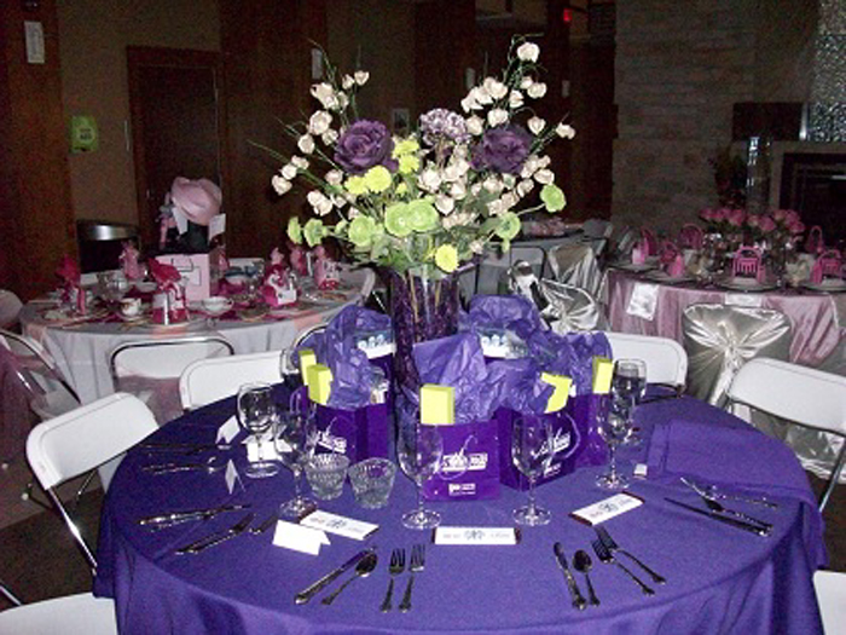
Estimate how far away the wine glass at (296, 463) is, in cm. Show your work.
Edges: (296, 410), (298, 520)
Real span ≈ 20.9 cm
Span in the image = √((298 − 296)² + (520 − 410)²) = 110 px
Focal length ≈ 830 px
Distance from the camera = focal length × real span ÷ span in the image = 830 × 20.9 ÷ 110 = 157.7 cm
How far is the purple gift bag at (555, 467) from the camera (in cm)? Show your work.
Edges: (498, 444), (581, 444)
Real span ≈ 17.5 cm
Span in the image = 581 − 498 = 83 px
Distance from the camera = focal length × real span ÷ span in the image = 830 × 17.5 ÷ 83 = 175.0 cm
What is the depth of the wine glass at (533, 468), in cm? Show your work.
Edges: (532, 416), (532, 526)
Real span ≈ 20.3 cm
Span in the image = 526 − 416 = 110 px
Distance from the camera = focal length × real span ÷ span in the image = 830 × 20.3 ÷ 110 = 153.2 cm
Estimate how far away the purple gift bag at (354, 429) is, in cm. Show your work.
Edges: (316, 425), (392, 425)
Real span ≈ 16.5 cm
Span in the image = 392 − 316 = 76 px
Distance from the camera = focal length × real span ÷ span in the image = 830 × 16.5 ÷ 76 = 180.2 cm
